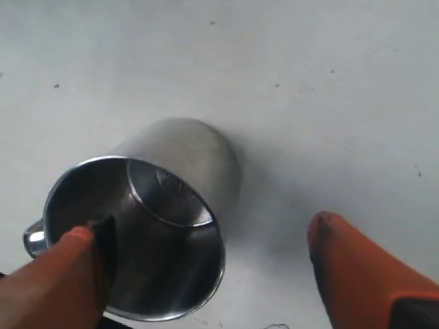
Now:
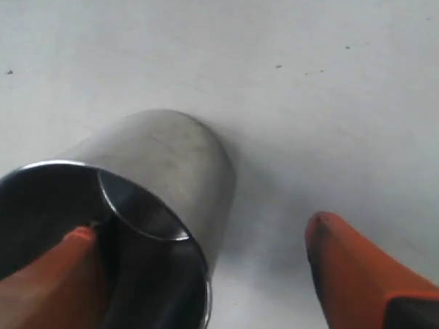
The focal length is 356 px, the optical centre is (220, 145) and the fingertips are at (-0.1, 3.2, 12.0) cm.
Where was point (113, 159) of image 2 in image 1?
[148, 153]
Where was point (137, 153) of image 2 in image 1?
[168, 151]
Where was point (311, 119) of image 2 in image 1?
[304, 129]
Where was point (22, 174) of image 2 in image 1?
[78, 169]
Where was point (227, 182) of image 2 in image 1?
[235, 179]
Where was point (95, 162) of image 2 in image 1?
[134, 155]
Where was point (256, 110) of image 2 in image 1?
[259, 120]
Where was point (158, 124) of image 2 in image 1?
[181, 128]
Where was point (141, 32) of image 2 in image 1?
[167, 53]
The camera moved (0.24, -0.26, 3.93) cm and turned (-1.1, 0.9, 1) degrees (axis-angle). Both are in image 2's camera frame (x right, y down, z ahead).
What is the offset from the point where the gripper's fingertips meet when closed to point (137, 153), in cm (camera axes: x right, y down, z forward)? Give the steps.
Match in image 1: (168, 151)
Lens distortion: small
Corrected for the turn = (168, 151) rotated by (1.1, -0.9, -1) degrees = (162, 145)
Shift in x = 162 − 137 = 25 px
Pixels from centre = 162 − 220 = -58 px
Depth = (focal length × move right − pixels from centre × move ahead) ÷ shift = (356 × 0.24 − (-58) × 3.93) ÷ 25 = (85.44 − (-227.94)) ÷ 25 = 313.38 ÷ 25 = 12.5 cm
Right of the camera = (x − centre x) × depth ÷ focal length = (137 − 220) × 12.5 ÷ 356 = -2.9 cm
Down from the camera = (y − centre y) × depth ÷ focal length = (153 − 145) × 12.5 ÷ 356 = 0.3 cm
From the fingertips = (right, down, depth) − fingertips = (-2.9, 0.3, 12.5) − (-0.1, 3.2, 12.0) = (-2.8, -2.9, 0.5) cm
Between the fingers? no
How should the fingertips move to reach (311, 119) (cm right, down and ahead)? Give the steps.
Match in image 1: (304, 129)
Lens distortion: small
Corrected for the turn = (304, 129) rotated by (1.1, -0.9, -1) degrees = (298, 121)
Shift in x = 298 − 311 = -13 px
Pixels from centre = 298 − 220 = 78 px
Depth = (focal length × move right − pixels from centre × move ahead) ÷ shift = (356 × 0.24 − 78 × 3.93) ÷ (-13) = (85.44 − 306.54) ÷ (-13) = -221.1 ÷ (-13) = 17.0 cm
Right of the camera = (x − centre x) × depth ÷ focal length = (311 − 220) × 17.0 ÷ 356 = 4.3 cm
Down from the camera = (y − centre y) × depth ÷ focal length = (119 − 145) × 17.0 ÷ 356 = -1.2 cm
From the fingertips = (right, down, depth) − fingertips = (4.3, -1.2, 17.0) − (-0.1, 3.2, 12.0) = (4.4, -4.4, 5.0) cm
Between the fingers? no
